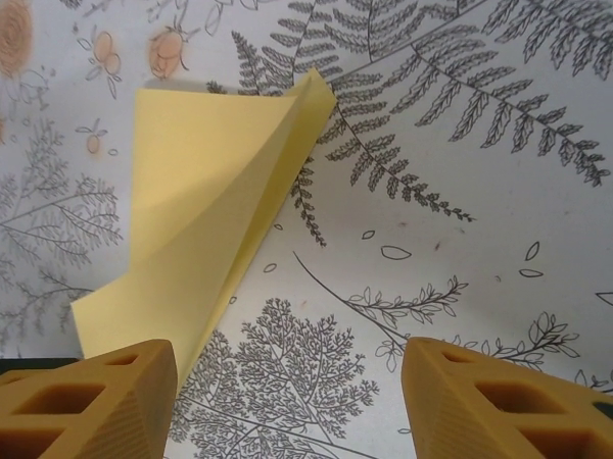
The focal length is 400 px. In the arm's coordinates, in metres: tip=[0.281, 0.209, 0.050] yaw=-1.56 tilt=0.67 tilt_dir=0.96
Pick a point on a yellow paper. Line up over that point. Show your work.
Yellow paper: at (219, 158)
Spot straight below the gripper: (352, 315)
Offset right in the picture: about -0.048 m
Offset up in the picture: about 0.050 m
Picture right, in the arm's axes = (cos(yaw), sin(yaw)) = (cos(-1.56), sin(-1.56)) = (0.011, -1.000)
Picture up, in the arm's axes = (-sin(yaw), cos(yaw)) = (1.000, 0.011)
Move = offset right * picture right + offset up * picture up = -0.048 * (0.011, -1.000) + 0.050 * (1.000, 0.011) = (0.049, 0.049) m
Goal = tip + move = (0.281, 0.209) + (0.049, 0.049) = (0.330, 0.258) m
Length of the move = sqrt(0.049^2 + 0.049^2) = 0.069 m
Lined up before moving (within 0.02 m)? 0.069 >= 0.02, so no
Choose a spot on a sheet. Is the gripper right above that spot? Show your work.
Sheet: at (445, 213)
Spot straight below the gripper: (352, 315)
Offset right in the picture: about 0.026 m
Offset up in the picture: about 0.033 m
Picture right, in the arm's axes = (cos(yaw), sin(yaw)) = (cos(-1.56), sin(-1.56)) = (0.011, -1.000)
Picture up, in the arm's axes = (-sin(yaw), cos(yaw)) = (1.000, 0.011)
Move = offset right * picture right + offset up * picture up = 0.026 * (0.011, -1.000) + 0.033 * (1.000, 0.011) = (0.033, -0.026) m
Goal = tip + move = (0.281, 0.209) + (0.033, -0.026) = (0.314, 0.183) m
Length of the move = sqrt(0.033^2 + (-0.026)^2) = 0.042 m
Lined up (within 0.02 m)? 0.042 >= 0.02, so no
